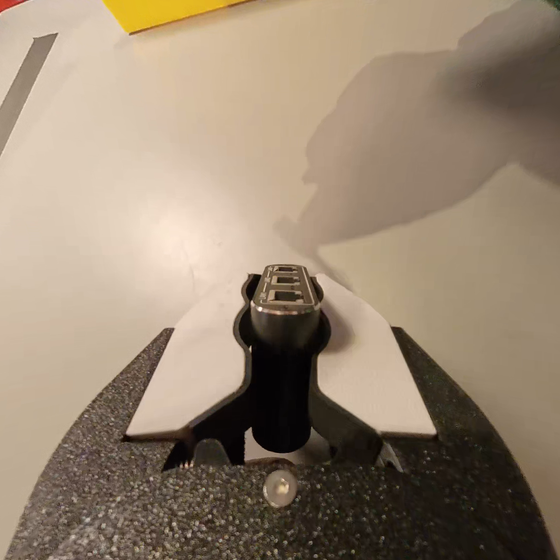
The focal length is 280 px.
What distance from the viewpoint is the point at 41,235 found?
265mm

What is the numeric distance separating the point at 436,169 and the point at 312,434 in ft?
0.583

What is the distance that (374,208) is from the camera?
18.4 cm

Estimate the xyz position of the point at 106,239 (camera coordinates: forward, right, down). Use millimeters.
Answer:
(240, -146, -33)

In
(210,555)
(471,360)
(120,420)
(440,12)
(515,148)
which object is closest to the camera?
(210,555)

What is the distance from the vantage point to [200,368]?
7.7 cm

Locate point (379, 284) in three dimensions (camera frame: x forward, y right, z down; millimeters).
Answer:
(163, 59, 4)

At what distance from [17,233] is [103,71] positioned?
8.47 inches

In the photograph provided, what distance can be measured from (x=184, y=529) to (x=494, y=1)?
0.353 m

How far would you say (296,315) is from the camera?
0.079 meters

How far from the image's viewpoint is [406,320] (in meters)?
0.151

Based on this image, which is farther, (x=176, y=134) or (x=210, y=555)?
(x=176, y=134)

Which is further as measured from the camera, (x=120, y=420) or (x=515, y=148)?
(x=515, y=148)

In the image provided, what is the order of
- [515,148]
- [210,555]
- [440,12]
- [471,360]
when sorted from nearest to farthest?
[210,555], [471,360], [515,148], [440,12]

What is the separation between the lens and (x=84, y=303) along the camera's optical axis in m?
0.220

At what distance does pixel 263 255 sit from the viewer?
19.3 centimetres

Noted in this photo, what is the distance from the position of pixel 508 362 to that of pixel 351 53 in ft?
0.848

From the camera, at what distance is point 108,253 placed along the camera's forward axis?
23.3 cm

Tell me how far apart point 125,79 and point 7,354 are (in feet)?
0.991

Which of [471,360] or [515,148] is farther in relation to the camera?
[515,148]

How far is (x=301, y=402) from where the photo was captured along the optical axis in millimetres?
89

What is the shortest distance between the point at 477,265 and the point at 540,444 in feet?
0.290

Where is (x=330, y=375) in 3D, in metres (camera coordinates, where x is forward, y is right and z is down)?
(0.074, 0.014, 0.026)
